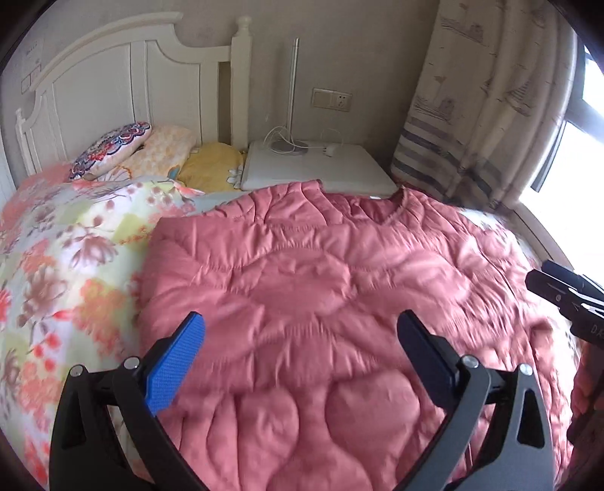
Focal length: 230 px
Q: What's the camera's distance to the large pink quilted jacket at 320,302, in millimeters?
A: 207
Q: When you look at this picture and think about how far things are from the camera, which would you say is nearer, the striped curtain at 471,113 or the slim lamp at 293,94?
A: striped curtain
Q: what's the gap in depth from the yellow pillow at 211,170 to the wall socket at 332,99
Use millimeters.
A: 122
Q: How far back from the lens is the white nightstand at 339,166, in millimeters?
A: 790
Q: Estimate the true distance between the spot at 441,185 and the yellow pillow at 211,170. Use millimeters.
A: 792
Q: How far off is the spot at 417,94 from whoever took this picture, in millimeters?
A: 638
